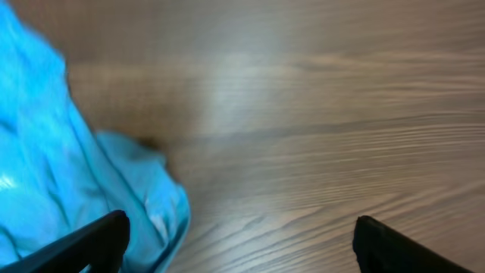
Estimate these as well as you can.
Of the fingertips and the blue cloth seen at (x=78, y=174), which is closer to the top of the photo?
the blue cloth seen at (x=78, y=174)
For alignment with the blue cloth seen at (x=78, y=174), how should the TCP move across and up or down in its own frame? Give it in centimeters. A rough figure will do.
left: 15 cm, down: 5 cm
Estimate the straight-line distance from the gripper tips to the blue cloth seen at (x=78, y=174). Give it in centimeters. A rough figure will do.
19 cm
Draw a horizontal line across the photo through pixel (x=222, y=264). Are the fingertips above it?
yes
